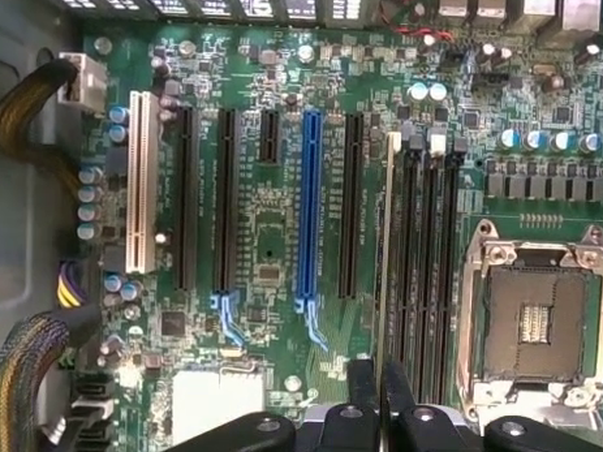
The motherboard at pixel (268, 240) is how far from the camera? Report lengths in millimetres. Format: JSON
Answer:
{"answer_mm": 254}
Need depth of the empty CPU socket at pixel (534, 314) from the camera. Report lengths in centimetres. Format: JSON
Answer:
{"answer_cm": 25.6}
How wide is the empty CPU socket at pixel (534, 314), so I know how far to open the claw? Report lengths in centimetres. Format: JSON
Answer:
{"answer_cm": 4.8}
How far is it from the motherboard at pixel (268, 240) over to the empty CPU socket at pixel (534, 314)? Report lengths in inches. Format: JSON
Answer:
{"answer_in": 5.4}
